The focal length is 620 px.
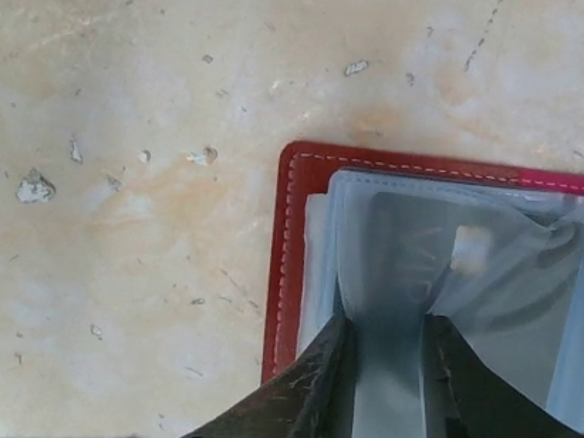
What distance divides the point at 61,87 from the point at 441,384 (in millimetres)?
115

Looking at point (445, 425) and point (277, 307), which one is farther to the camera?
point (277, 307)

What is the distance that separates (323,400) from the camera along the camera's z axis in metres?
0.093

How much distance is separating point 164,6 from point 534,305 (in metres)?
0.114

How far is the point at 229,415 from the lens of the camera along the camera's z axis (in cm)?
8.9

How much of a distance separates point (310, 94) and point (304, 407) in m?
0.084

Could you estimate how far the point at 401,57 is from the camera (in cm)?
14.5

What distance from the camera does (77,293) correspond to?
171 mm

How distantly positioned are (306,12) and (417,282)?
6.9 cm

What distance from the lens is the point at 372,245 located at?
148 mm

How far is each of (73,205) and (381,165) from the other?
0.077 meters

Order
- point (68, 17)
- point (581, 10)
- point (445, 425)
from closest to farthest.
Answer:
point (445, 425)
point (581, 10)
point (68, 17)

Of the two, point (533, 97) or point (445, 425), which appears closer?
point (445, 425)

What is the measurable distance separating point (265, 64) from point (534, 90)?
0.065 meters

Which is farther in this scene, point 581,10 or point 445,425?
point 581,10

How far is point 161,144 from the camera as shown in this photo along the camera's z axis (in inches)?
6.24

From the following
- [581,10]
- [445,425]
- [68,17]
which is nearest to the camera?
[445,425]

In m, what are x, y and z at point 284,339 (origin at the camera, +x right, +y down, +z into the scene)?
(-0.001, 0.032, 0.164)

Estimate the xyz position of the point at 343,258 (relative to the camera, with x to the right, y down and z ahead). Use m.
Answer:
(0.013, 0.009, 0.149)

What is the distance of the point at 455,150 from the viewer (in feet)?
0.482

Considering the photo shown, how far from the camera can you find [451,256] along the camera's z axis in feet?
0.477

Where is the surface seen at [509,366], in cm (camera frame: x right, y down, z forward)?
(5.5, 3.8, 15.0)

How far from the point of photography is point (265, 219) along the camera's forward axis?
0.158 m
